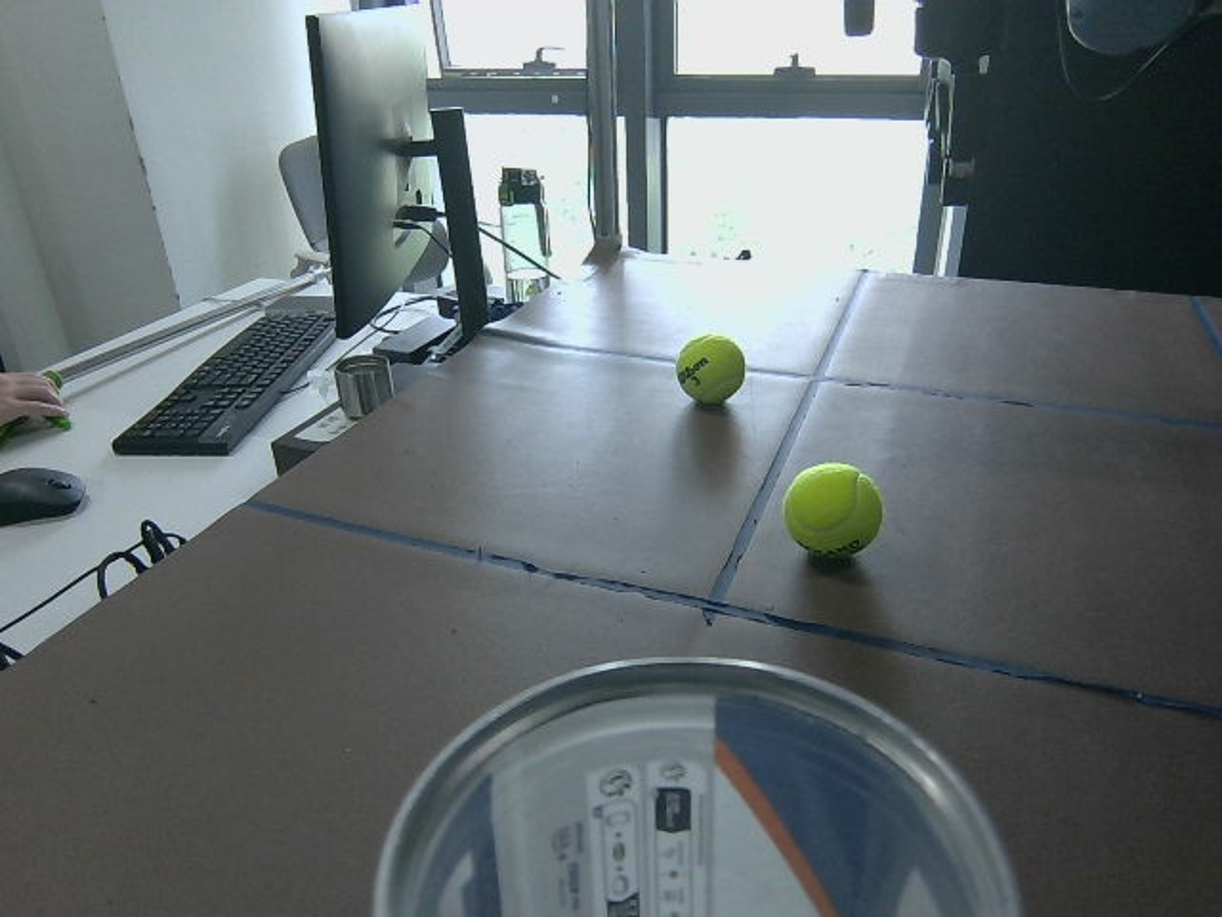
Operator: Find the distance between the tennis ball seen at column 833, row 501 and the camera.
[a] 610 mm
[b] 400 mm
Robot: a
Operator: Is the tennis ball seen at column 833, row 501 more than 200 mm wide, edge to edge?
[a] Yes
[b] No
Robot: b
